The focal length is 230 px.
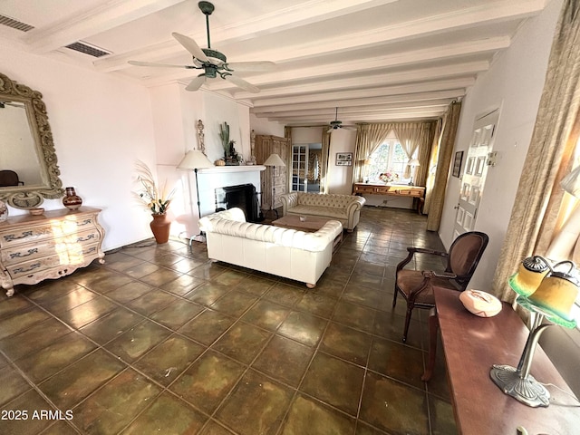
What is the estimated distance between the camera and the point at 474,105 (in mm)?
3453

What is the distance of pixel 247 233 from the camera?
2893 mm

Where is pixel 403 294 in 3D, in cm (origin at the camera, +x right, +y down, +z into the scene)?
(103, 70, 208)

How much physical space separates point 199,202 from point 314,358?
3.27 m

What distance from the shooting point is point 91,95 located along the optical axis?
340 centimetres

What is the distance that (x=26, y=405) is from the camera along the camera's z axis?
148 cm

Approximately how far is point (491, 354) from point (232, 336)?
1.82 metres

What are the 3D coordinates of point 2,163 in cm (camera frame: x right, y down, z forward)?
(-340, -64, 272)

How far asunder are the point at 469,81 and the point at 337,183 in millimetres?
4808

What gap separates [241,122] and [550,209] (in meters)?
5.06

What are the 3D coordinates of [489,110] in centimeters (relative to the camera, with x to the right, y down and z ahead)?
(240, -129, 276)

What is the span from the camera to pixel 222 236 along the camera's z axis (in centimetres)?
317

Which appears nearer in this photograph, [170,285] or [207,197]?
[170,285]

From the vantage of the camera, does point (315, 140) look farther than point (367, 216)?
Yes

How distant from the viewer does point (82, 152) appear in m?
3.39

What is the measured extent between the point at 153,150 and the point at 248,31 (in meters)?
3.05

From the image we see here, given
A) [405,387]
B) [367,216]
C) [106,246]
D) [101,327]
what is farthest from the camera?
[367,216]

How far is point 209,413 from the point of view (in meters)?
1.45

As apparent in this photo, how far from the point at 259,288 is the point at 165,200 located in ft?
9.00

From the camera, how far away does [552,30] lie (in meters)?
1.69

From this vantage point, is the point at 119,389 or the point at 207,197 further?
the point at 207,197

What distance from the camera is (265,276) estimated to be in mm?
3109

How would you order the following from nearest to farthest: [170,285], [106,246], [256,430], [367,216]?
[256,430] < [170,285] < [106,246] < [367,216]
